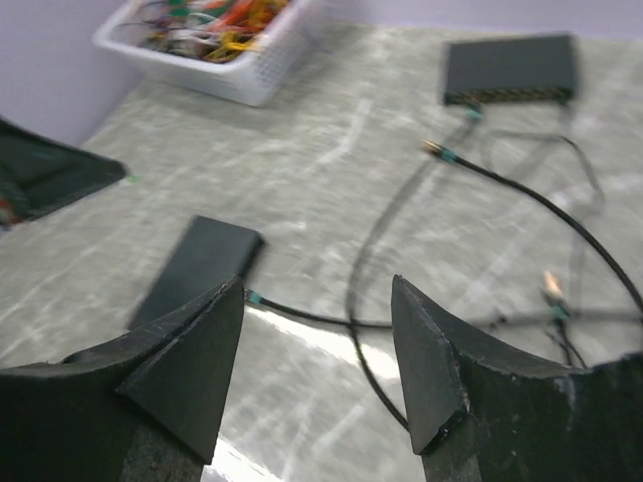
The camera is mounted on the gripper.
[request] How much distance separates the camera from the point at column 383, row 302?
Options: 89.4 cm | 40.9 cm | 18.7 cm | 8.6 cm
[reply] 40.9 cm
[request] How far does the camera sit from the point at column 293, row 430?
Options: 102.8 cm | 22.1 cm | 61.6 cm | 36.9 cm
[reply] 36.9 cm
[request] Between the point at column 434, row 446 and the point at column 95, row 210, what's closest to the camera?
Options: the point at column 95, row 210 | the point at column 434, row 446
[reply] the point at column 434, row 446
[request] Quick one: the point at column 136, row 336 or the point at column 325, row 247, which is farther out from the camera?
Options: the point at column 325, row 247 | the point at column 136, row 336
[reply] the point at column 325, row 247
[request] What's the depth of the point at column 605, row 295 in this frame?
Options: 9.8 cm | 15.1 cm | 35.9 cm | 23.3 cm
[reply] 35.9 cm
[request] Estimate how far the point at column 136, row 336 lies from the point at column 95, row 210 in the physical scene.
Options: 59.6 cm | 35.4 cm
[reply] 59.6 cm
